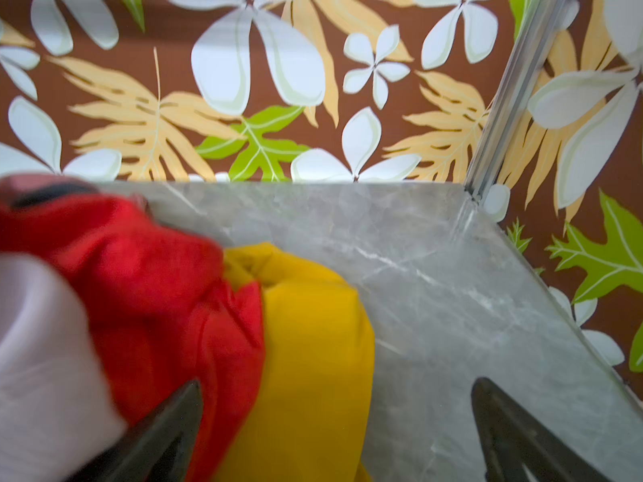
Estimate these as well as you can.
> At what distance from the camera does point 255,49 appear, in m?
About 0.374m from the camera.
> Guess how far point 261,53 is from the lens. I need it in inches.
Close to 14.9in.
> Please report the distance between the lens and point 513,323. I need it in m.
Maybe 0.261m.
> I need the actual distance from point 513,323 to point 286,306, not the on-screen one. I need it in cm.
Best guess: 23.6cm.
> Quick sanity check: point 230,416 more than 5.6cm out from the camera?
yep
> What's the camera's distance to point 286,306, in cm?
The depth is 16.7cm.
